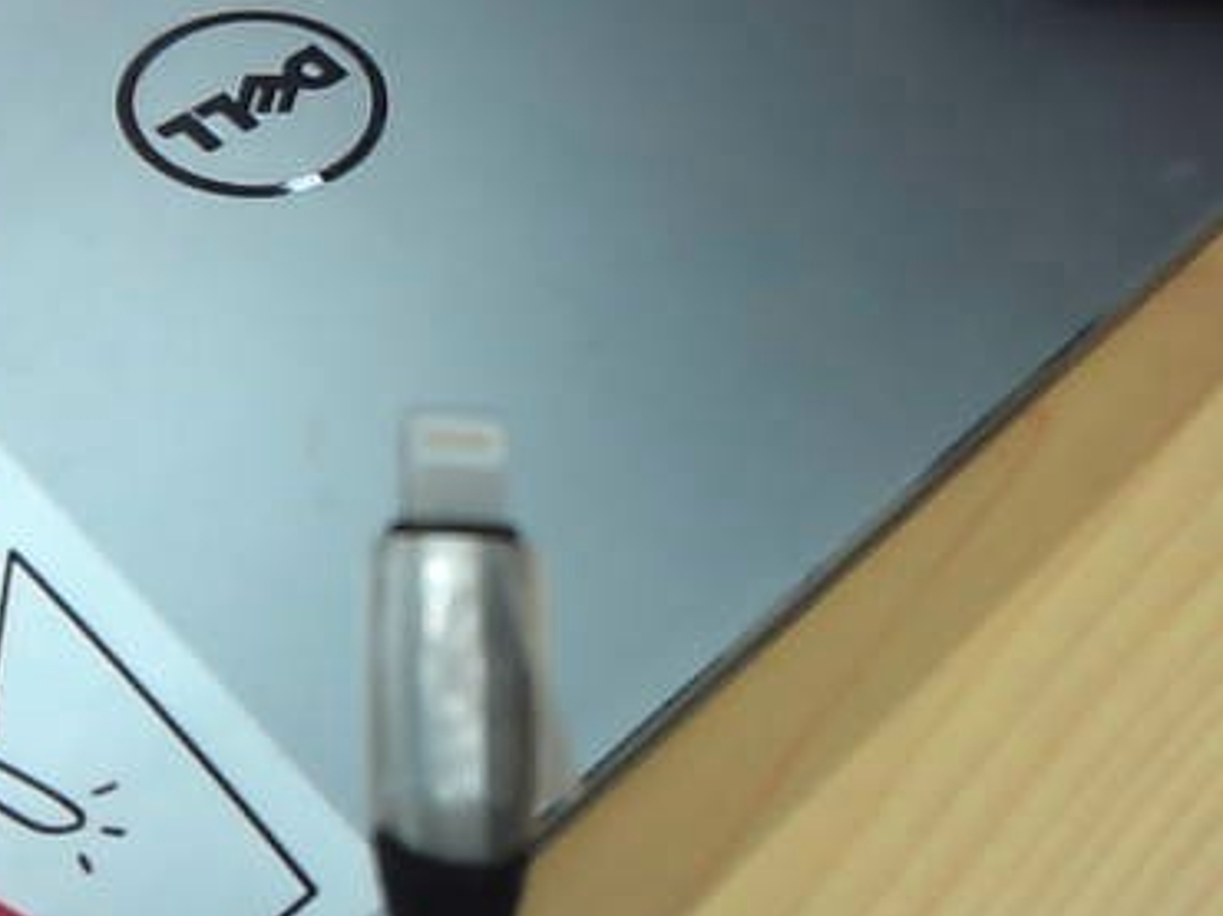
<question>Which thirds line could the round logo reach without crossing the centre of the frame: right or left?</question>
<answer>left</answer>
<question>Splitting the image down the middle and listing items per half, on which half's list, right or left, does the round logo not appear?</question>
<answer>right</answer>
